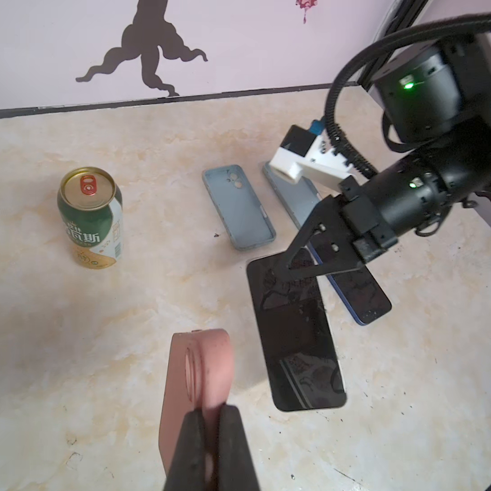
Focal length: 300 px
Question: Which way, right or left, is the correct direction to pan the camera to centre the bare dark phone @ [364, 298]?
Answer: right

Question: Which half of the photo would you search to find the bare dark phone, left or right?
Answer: right

